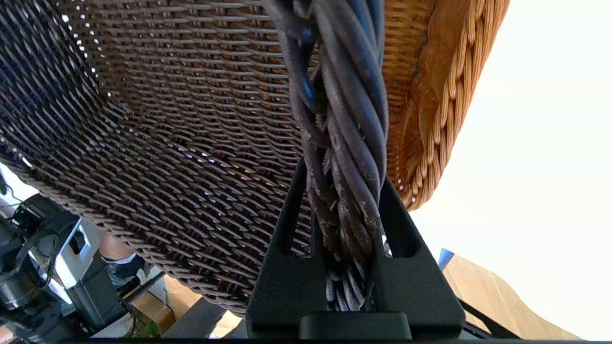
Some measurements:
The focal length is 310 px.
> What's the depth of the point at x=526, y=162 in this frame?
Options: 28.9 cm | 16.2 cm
28.9 cm
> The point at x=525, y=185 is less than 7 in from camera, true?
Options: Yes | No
No
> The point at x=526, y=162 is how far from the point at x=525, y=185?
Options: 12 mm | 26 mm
26 mm
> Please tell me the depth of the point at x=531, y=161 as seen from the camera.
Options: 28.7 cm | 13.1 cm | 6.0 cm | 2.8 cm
28.7 cm
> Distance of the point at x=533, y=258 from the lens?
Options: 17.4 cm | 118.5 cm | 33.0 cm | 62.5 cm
33.0 cm
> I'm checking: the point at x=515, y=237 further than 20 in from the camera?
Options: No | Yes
No
